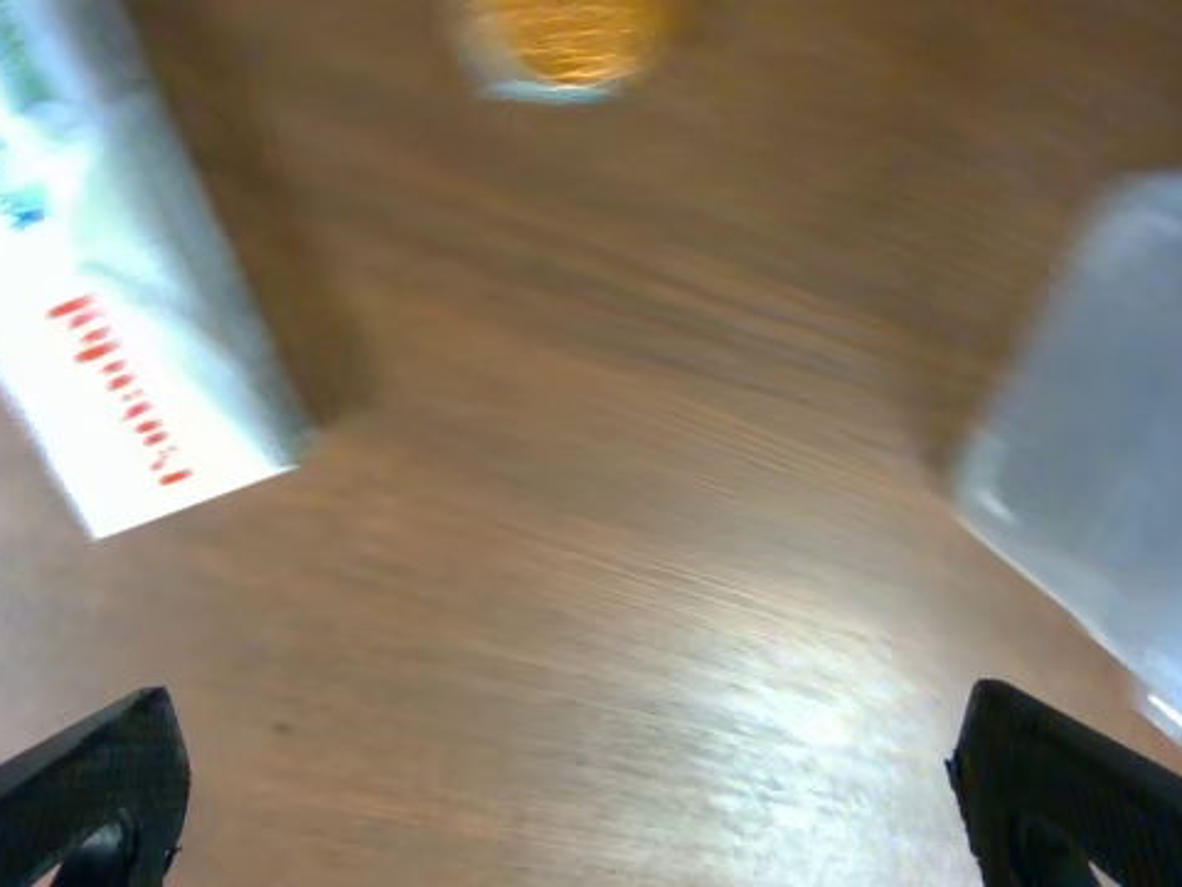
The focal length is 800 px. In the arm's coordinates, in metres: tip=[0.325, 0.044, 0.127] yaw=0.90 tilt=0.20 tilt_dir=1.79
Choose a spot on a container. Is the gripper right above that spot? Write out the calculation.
Container: pixel (1163, 464)
Going straight down, the gripper lands at: (514, 420)
Offset right in the picture ≈ 0.213 m
Offset up in the picture ≈ -0.021 m
Picture right, in the arm's axes = (cos(yaw), sin(yaw)) = (cos(0.90), sin(0.90)) = (0.622, 0.783)
Picture up, in the arm's axes = (-sin(yaw), cos(yaw)) = (-0.783, 0.622)
Move = offset right × picture right + offset up × picture up = 0.213 × (0.622, 0.783) + (-0.021) × (-0.783, 0.622) = (0.149, 0.154) m
Goal = tip + move = (0.325, 0.044) + (0.149, 0.154) = (0.474, 0.198) m
Distance to move = √(0.149² + 0.154²) = 0.214 m
Lined up (within 0.02 m)? 0.214 ≥ 0.02, so no
